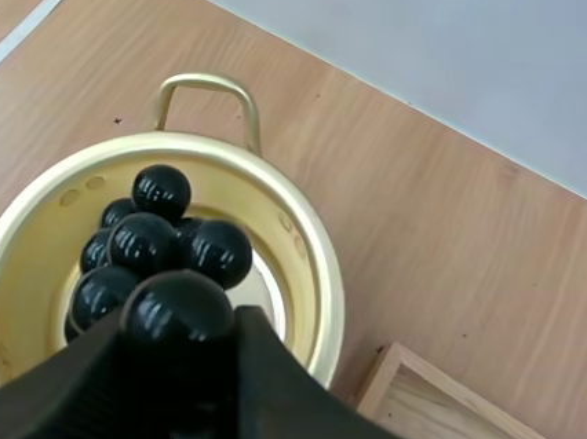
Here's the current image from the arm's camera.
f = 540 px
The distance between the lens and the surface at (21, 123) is 33.4 cm.
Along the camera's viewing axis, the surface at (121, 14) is 37.0 cm out.
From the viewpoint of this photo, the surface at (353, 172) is 33.8 cm away.
